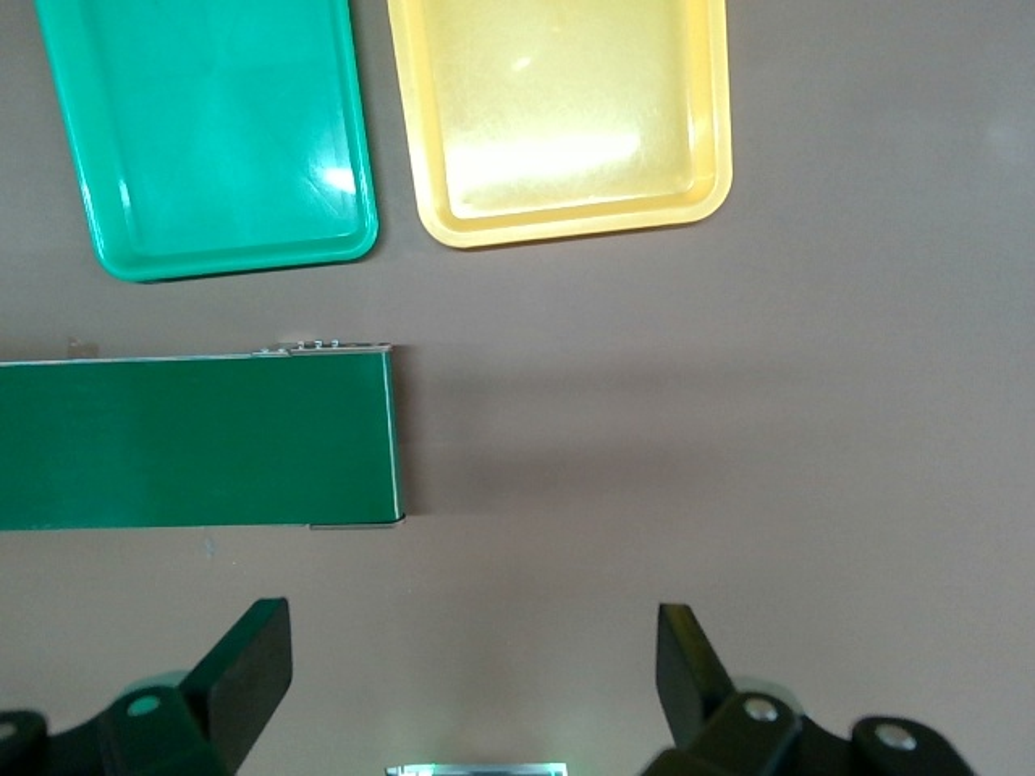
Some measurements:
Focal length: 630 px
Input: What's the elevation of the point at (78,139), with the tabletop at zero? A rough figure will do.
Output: It's 2 centimetres up.
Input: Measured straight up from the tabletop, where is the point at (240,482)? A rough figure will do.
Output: It's 7 centimetres up.
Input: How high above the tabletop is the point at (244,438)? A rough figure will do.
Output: It's 7 centimetres up.
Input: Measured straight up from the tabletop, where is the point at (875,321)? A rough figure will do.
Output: It's 0 centimetres up.
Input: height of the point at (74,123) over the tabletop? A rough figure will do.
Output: It's 2 centimetres up.
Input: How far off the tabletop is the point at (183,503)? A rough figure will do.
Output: Its height is 7 centimetres.
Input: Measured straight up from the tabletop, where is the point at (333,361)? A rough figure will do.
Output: It's 7 centimetres up.
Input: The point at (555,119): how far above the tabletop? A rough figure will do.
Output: It's 0 centimetres up.
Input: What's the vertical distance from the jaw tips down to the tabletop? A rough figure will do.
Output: The tips are 43 centimetres up.
